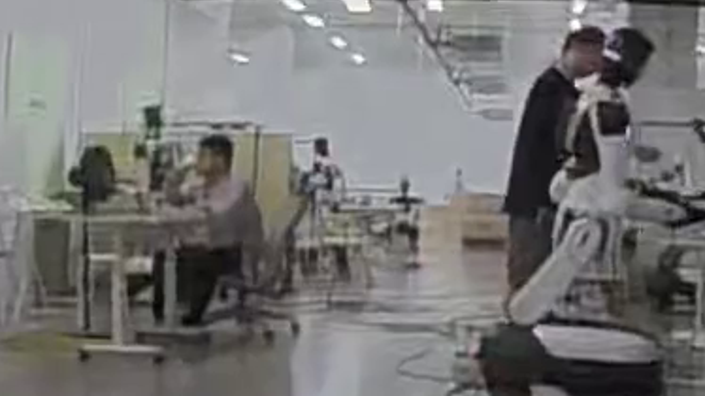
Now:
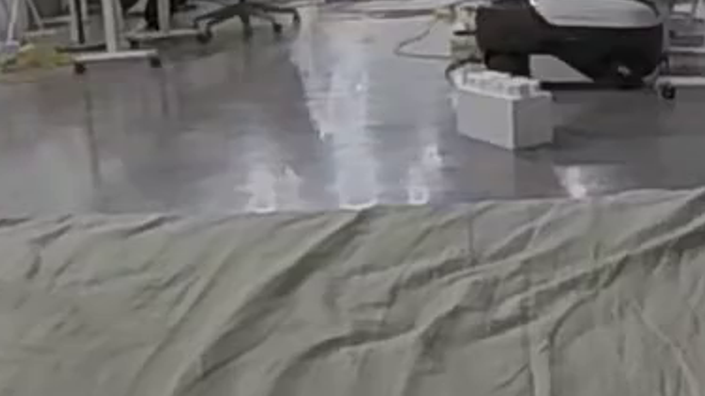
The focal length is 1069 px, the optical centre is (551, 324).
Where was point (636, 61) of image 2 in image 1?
[636, 394]
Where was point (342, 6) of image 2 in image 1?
[343, 314]
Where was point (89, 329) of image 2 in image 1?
out of view
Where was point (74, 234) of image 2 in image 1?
out of view
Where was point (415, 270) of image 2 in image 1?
out of view
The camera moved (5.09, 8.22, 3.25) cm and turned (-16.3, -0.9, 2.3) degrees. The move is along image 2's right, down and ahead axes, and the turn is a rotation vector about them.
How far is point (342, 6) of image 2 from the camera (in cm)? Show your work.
Same point in image 1: (343, 314)
Lens distortion: too large to triangulate
Depth by eye ≈ 641.6 cm
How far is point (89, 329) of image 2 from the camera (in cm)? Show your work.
Same point in image 1: out of view, so can't triangulate
Depth by eye ≈ 73.5 cm
